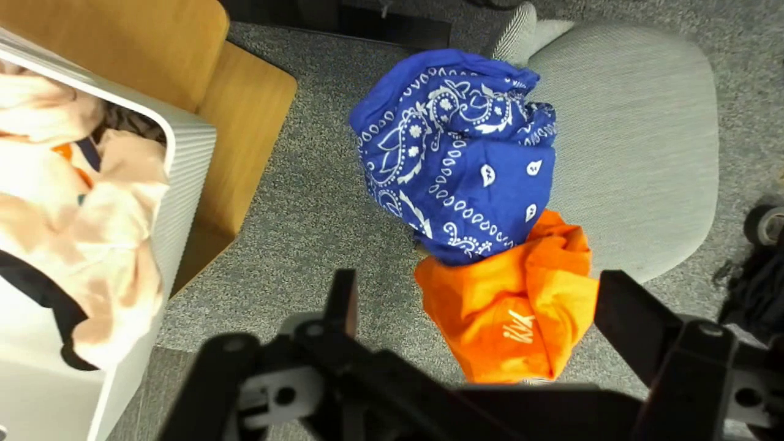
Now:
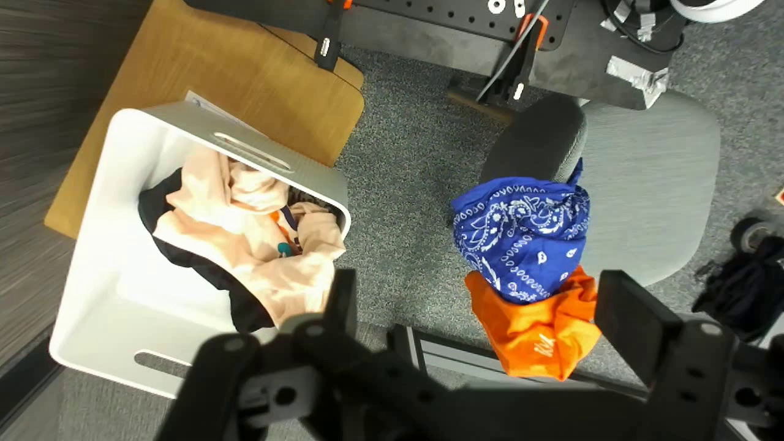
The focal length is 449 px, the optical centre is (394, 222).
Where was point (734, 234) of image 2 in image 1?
[748, 226]
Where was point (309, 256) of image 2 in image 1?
[95, 190]
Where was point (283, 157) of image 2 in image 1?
[94, 78]
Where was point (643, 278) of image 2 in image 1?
[652, 265]
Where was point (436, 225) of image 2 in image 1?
[401, 248]
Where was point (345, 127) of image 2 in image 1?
[204, 51]
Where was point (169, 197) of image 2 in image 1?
out of view
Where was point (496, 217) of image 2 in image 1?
[414, 130]
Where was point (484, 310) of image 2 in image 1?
[434, 299]
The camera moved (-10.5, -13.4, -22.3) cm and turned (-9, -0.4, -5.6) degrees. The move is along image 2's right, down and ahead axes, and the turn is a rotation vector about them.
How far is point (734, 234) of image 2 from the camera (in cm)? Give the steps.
In image 1: (748, 226)
Lens distortion: small
With the camera's turn undone = (748, 226) rotated by (9, 0.4, 5.6) degrees = (756, 190)
Parallax in y = 190 − 234 = -44 px
Pixels from centre = 190 − 222 = -32 px
Depth = (focal length × move down − pixels from centre × move ahead) / parallax = (449 × (-13.4) − (-32) × (-22.3)) / (-44) = (-6016.6 − 713.6) / (-44) = -6730.2 / (-44) = 153.0 cm
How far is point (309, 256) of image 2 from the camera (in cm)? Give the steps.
In image 1: (95, 190)
Lens distortion: small
With the camera's turn undone = (95, 190) rotated by (9, 0.4, 5.6) degrees = (99, 88)
Parallax in x = 99 − 309 = -210 px
Pixels from centre = 99 − 394 = -295 px
Depth = (focal length × move right − pixels from centre × move ahead) / parallax = (449 × (-10.5) − (-295) × (-22.3)) / (-210) = (-4714.5 − 6578.5) / (-210) = -11293 / (-210) = 53.8 cm
